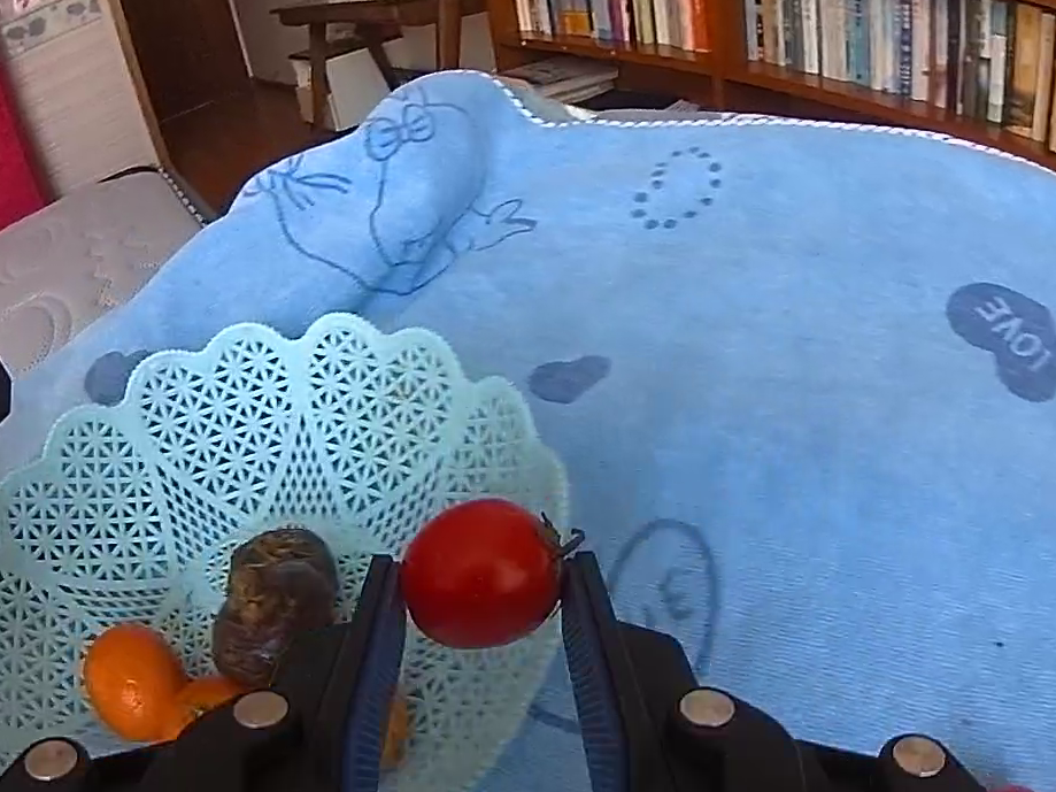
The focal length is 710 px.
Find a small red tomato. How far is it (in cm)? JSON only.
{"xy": [479, 577], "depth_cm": 10.9}
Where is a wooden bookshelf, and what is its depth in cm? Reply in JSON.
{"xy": [722, 78], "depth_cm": 128.6}
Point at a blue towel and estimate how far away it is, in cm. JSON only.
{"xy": [996, 458], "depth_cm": 22.2}
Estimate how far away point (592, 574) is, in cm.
10.8
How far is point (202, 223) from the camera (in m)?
1.60
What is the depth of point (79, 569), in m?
0.24
